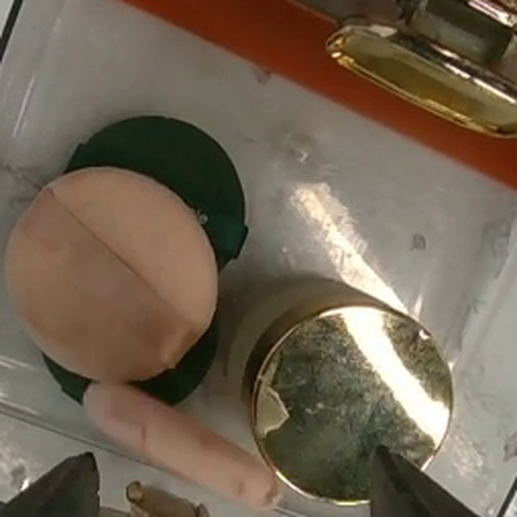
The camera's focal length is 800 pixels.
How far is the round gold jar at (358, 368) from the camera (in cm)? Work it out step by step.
Physical size ≈ 5.2 cm
Edge pixels: (253, 432), (422, 330)
Apparent size = sqrt((422 - 253)^2 + (432 - 330)^2) = 197 px
Depth = focal length * physical size / apparent size = 800 * 5.2 / 197 = 21.1 cm
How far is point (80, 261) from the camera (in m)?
0.214
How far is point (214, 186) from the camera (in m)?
0.231
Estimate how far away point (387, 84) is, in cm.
14.4
